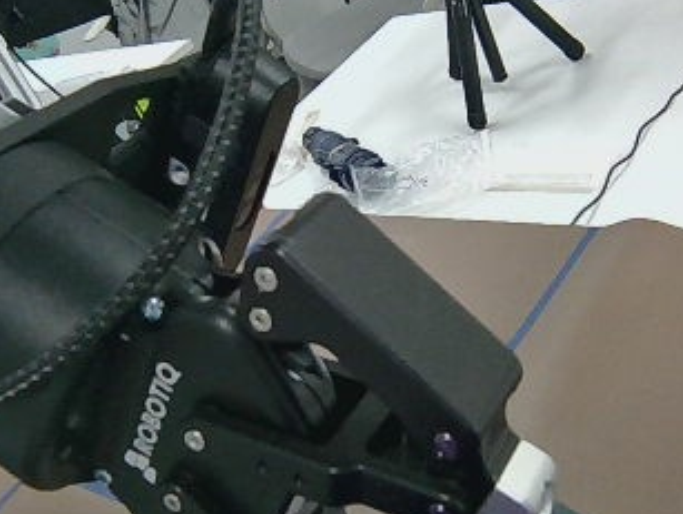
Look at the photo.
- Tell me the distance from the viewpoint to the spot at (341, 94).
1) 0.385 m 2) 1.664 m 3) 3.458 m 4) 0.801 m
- 2
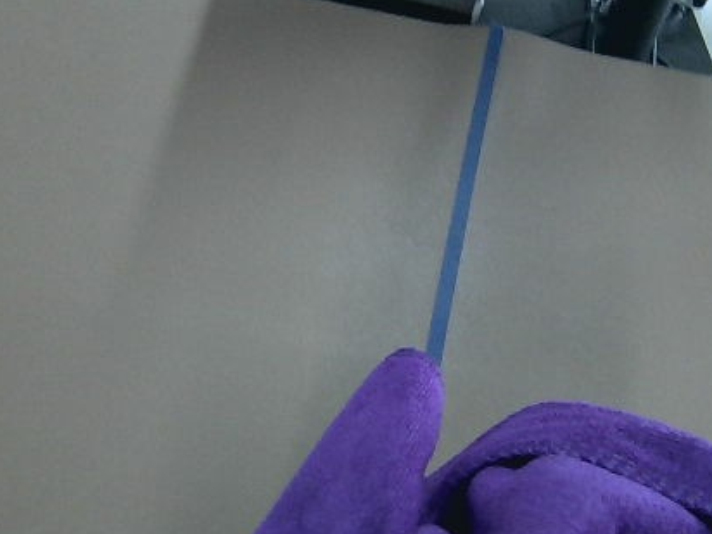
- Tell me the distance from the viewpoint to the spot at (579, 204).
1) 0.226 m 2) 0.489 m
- 2
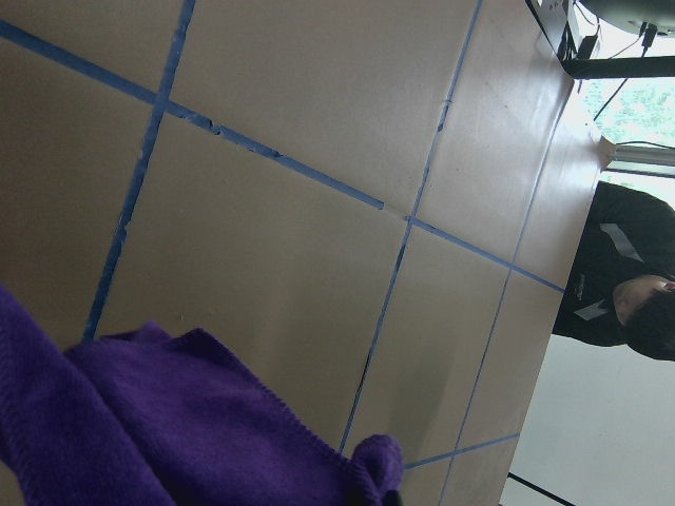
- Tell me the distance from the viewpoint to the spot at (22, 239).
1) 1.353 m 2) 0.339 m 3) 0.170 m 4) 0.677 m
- 2
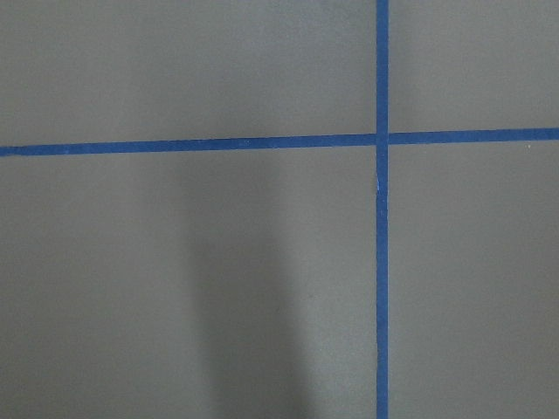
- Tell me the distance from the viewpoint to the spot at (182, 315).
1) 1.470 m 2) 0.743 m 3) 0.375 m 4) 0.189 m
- 3
